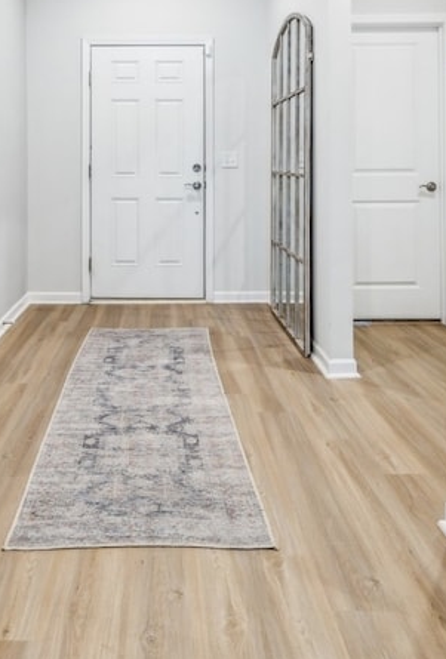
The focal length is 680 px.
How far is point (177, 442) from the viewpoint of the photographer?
2.76 metres

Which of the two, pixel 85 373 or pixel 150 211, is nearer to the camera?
pixel 85 373

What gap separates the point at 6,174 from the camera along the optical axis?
430 cm

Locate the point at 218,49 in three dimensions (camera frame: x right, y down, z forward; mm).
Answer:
(-24, -2084, 4782)

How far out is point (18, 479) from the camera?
242 cm

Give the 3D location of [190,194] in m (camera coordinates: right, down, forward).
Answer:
(-0.25, -1.03, 5.04)

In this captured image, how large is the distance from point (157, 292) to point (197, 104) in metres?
1.46

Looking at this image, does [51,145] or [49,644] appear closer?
[49,644]

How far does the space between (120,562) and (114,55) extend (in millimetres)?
3868

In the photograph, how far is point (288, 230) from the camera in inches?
167

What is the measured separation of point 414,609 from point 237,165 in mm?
3670

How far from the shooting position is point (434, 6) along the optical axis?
14.1ft

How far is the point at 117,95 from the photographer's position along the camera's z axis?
483cm

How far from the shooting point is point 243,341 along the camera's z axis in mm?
4185

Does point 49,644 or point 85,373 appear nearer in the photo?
point 49,644

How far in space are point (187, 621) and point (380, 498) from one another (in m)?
0.86

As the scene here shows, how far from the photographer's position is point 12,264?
4567mm

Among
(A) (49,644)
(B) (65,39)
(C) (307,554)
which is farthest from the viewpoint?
(B) (65,39)

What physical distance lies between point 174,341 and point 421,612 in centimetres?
250

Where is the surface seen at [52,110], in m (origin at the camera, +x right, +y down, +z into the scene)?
(-1.28, -1.65, 4.83)

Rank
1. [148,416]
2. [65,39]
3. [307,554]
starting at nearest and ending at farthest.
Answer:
[307,554]
[148,416]
[65,39]

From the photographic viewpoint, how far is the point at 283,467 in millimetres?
2578

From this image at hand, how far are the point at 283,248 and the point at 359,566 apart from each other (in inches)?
105
